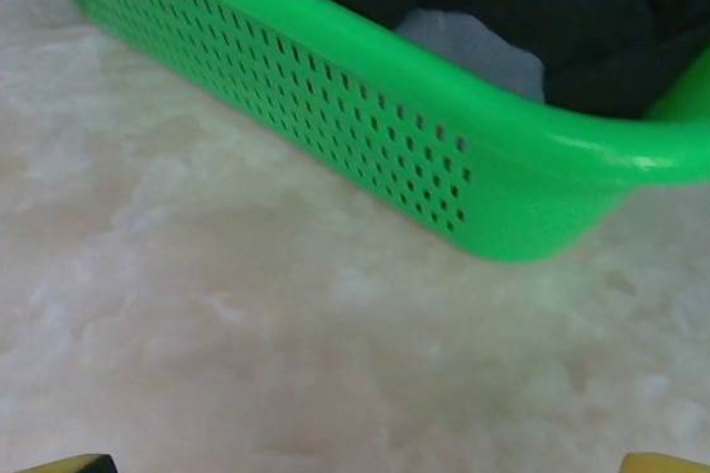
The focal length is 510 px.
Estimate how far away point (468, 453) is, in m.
0.167
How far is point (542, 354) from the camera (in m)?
0.187
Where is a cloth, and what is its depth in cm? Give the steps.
Position in the image: (459, 39)
Edges: (411, 13), (542, 81)
Size in pixels = √((542 − 411)² + (81 − 13)²) = 148 px
Real size ≈ 5.4 cm
Distance = focal length × real size / size in pixels = 510 × 5.4 / 148 = 18.6 cm
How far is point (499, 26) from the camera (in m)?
0.176
